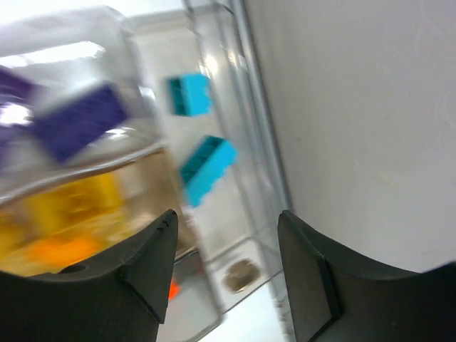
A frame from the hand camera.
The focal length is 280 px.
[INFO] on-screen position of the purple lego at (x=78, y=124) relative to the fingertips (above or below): above
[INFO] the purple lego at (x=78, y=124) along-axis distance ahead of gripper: 65mm
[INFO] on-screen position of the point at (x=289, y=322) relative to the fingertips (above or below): below
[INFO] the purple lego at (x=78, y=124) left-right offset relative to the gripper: 98mm to the left
